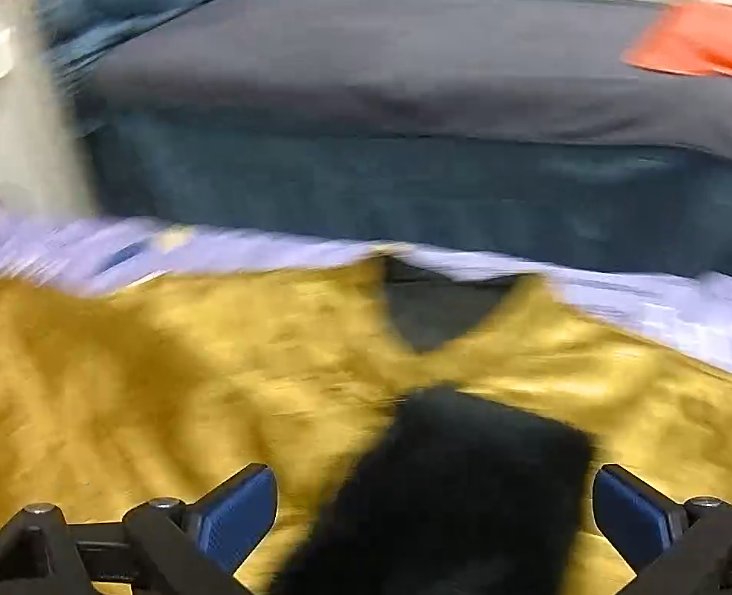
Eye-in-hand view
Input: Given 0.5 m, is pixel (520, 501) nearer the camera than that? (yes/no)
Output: yes
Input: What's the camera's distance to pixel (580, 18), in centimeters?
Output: approximately 92.7 cm
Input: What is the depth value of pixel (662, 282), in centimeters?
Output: approximately 39.7 cm
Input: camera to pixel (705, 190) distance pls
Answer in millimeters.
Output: approximately 606 mm
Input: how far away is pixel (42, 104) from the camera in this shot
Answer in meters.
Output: approximately 0.753 m
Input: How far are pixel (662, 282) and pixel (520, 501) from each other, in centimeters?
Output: approximately 27.3 cm
